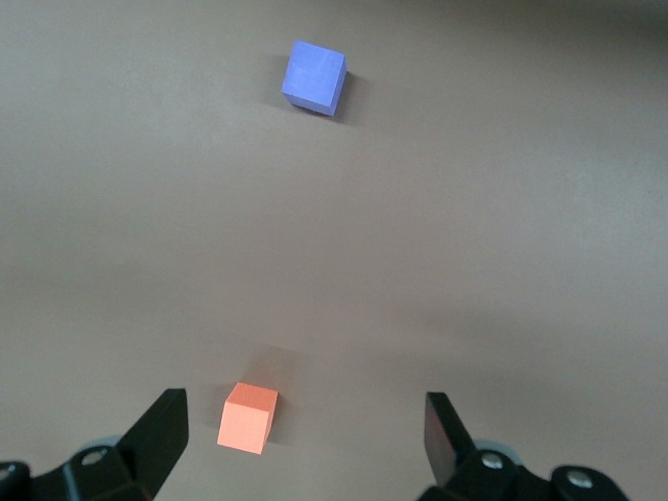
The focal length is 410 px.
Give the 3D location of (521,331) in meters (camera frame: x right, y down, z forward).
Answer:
(0.253, 0.108, 0.550)

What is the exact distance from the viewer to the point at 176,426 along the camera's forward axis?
14.2 centimetres

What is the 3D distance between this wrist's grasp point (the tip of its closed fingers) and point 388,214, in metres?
0.40

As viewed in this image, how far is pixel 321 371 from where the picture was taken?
574 millimetres

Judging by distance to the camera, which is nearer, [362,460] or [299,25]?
[299,25]

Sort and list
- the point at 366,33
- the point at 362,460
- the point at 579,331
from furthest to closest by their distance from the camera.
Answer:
the point at 362,460 → the point at 579,331 → the point at 366,33

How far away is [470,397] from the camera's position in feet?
1.86

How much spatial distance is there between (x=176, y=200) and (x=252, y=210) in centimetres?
10.4

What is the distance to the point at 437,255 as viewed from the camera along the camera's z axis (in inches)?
21.30

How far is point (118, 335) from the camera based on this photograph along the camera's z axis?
22.91 inches

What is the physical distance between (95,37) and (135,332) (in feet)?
1.32

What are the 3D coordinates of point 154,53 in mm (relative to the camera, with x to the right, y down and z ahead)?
(-237, -259, 522)

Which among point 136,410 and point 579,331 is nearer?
point 579,331

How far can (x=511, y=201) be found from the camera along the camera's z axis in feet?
1.73

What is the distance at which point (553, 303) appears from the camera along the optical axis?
0.54m

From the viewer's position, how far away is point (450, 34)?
0.50m

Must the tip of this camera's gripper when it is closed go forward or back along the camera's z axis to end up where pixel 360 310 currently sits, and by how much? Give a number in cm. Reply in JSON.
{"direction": "forward", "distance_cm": 39.4}

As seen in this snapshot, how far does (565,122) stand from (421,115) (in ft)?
0.60

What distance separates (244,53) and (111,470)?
521mm

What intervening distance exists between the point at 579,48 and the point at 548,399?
464 mm

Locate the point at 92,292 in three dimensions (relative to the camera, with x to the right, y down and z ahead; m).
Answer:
(-0.350, 0.058, 0.574)

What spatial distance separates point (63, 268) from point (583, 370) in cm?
74.5

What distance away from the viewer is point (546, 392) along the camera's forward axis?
1.841 feet

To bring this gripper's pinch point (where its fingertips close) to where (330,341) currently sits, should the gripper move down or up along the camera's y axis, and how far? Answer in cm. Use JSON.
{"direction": "down", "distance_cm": 6.6}

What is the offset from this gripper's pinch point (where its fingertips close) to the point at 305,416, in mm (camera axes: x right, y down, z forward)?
(-35, 180, 422)

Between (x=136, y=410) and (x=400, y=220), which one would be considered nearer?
(x=400, y=220)

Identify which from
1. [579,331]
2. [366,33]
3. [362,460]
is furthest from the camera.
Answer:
[362,460]
